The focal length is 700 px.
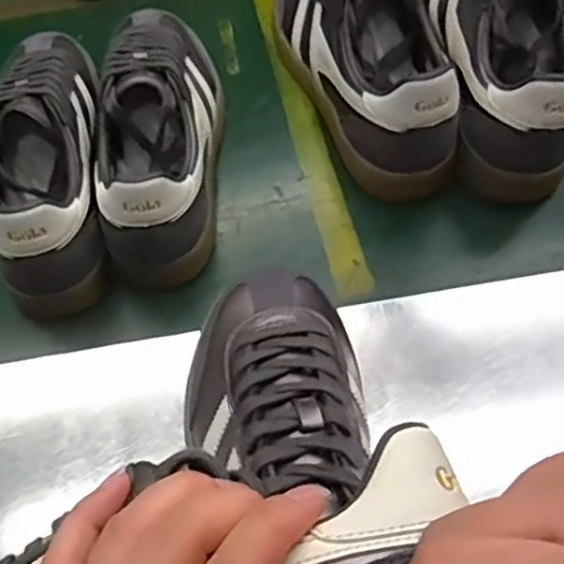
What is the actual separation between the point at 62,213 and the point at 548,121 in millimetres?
303

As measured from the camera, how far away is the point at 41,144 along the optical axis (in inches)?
18.37

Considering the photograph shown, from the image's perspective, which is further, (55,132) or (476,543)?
(55,132)

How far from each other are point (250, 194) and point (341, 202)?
6.8 cm

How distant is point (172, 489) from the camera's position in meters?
0.21

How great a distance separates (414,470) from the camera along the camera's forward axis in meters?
0.21

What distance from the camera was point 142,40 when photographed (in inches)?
20.53

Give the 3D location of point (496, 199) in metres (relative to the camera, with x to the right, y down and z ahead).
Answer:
(0.152, -0.058, 0.517)

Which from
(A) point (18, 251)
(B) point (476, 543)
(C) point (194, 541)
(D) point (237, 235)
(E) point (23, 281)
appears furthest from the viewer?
(D) point (237, 235)

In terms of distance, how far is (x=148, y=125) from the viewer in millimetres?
468

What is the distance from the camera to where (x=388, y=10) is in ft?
1.67

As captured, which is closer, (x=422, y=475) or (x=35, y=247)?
(x=422, y=475)

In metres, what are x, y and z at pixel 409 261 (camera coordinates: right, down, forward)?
(0.089, -0.014, 0.506)

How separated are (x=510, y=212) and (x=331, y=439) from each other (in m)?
0.29

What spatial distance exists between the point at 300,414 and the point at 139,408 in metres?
0.13

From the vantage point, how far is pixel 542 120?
0.45 m

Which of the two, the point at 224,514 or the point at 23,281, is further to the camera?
the point at 23,281

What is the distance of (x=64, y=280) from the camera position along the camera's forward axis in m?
0.46

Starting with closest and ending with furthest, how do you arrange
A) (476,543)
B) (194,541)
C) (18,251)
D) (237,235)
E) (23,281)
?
(476,543), (194,541), (18,251), (23,281), (237,235)

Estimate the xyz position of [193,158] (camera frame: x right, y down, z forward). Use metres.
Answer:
(-0.059, -0.080, 0.456)

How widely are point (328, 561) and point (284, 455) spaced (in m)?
0.10

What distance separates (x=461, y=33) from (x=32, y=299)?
35.6 centimetres

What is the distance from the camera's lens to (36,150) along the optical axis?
465 millimetres
